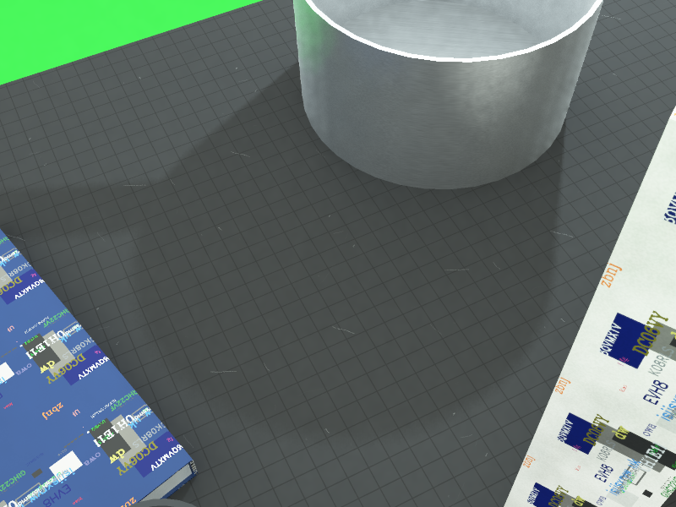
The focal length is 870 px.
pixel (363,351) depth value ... 20.1 inches
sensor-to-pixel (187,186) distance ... 23.0 inches
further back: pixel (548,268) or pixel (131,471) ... pixel (548,268)
